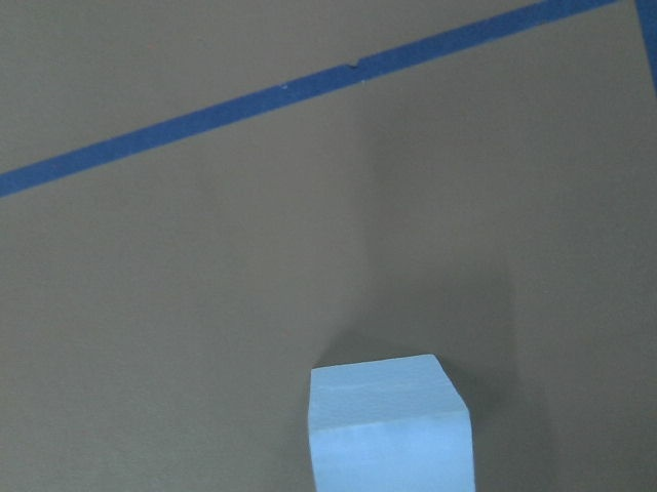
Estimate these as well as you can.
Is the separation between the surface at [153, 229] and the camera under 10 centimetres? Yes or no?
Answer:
No
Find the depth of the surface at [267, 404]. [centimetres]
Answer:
It's about 23.8 centimetres away.
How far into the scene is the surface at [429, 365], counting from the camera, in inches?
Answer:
That's 8.7 inches.
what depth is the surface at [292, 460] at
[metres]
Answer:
0.243 metres, roughly.
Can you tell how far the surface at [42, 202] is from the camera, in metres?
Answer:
The surface at [42, 202] sits about 0.222 metres away.
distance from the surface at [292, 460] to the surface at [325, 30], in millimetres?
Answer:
I'd say 209 millimetres.
